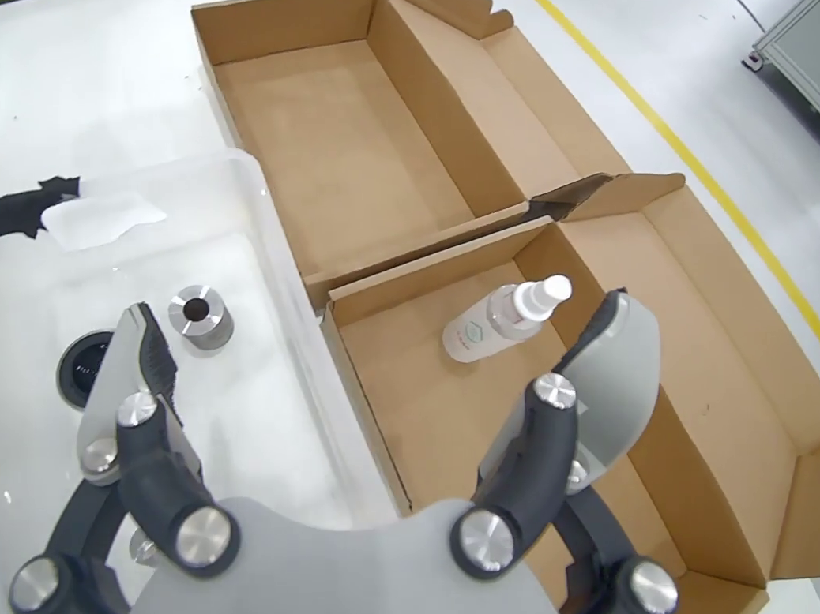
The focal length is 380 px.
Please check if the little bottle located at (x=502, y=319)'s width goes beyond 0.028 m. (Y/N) Y
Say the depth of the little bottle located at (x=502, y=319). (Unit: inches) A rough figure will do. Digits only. 10
